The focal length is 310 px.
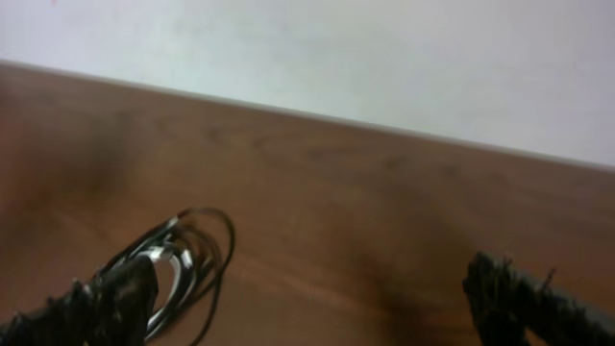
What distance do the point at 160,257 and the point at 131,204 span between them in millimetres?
127

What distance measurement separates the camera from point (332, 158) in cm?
53.5

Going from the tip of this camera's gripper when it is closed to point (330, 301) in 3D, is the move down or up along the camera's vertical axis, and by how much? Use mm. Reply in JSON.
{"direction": "down", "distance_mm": 117}

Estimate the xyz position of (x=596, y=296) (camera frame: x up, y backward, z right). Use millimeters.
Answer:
(-148, -366, 345)

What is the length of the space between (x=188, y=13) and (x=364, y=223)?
46.4cm

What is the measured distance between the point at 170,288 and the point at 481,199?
45.1cm

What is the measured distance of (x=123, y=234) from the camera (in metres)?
0.427

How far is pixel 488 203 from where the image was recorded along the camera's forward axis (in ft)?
1.523

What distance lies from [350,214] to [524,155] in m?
0.339

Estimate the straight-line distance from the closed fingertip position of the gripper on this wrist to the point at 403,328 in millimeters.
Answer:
304

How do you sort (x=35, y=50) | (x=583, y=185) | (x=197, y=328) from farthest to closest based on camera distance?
(x=35, y=50), (x=583, y=185), (x=197, y=328)

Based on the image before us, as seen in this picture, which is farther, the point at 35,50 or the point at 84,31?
the point at 35,50

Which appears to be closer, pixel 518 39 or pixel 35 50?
pixel 518 39

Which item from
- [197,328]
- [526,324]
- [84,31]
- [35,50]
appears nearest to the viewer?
[526,324]

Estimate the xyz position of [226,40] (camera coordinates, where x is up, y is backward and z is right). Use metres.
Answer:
(0.235, -0.559, -0.141)

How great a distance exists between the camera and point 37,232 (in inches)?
17.01

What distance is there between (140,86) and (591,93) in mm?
828

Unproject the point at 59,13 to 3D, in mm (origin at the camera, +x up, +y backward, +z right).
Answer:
(319, -626, -497)

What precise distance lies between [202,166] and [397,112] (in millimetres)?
355

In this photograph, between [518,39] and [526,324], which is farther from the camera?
[518,39]

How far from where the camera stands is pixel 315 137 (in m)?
0.572

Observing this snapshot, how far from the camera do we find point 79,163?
0.526 m

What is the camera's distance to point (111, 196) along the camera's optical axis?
0.476 m

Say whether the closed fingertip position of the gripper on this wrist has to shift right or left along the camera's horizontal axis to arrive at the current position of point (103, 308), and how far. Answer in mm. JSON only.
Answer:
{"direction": "left", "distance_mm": 45}

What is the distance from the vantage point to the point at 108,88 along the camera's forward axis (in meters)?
0.693

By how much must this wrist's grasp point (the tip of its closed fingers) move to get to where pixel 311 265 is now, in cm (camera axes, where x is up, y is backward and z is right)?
(-8.5, -30.1, 0.9)

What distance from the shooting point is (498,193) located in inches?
18.81
